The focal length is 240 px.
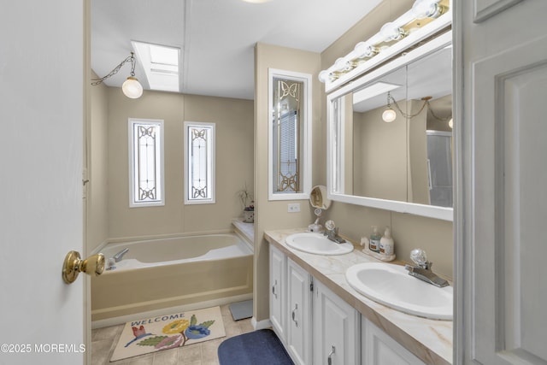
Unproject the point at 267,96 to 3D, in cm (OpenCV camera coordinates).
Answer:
(-6, -77, 219)

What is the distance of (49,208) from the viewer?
455 millimetres

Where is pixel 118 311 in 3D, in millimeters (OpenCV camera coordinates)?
(-1500, 1248, 2365)

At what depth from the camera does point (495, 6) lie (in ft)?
1.60

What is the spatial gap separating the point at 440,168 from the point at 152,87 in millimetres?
3477

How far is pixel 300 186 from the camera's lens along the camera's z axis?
238 centimetres

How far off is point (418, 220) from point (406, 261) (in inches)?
10.4

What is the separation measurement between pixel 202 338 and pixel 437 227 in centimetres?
203

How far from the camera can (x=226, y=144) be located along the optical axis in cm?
384

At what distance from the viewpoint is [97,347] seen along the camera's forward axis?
6.65 feet

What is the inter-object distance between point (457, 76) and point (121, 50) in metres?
2.75

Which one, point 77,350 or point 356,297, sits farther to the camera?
point 356,297

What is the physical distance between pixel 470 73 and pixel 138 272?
2855mm

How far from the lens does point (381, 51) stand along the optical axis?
1546mm

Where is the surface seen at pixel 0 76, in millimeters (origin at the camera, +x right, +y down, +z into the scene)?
(-353, -137, 316)

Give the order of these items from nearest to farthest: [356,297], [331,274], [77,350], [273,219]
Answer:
[77,350] → [356,297] → [331,274] → [273,219]

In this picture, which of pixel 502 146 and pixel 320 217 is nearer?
pixel 502 146

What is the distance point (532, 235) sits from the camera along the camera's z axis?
45 centimetres

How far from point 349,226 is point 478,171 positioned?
1510mm

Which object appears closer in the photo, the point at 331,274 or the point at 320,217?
the point at 331,274

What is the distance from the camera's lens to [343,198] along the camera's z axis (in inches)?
76.4

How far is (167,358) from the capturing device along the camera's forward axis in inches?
75.0

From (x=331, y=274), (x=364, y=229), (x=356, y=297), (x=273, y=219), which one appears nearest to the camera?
(x=356, y=297)
